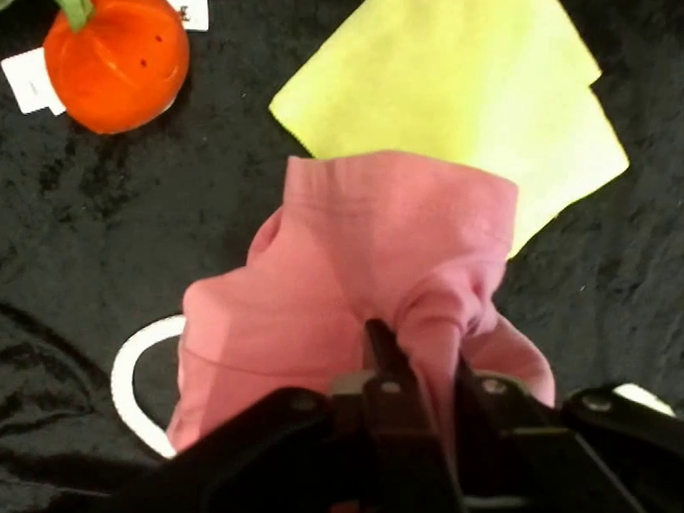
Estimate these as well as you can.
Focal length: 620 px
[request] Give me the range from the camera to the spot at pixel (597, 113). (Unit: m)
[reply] 0.426
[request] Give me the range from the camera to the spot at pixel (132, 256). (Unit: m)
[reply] 0.422
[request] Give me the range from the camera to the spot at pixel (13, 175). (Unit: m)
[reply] 0.398
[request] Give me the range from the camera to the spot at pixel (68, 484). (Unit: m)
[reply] 0.461
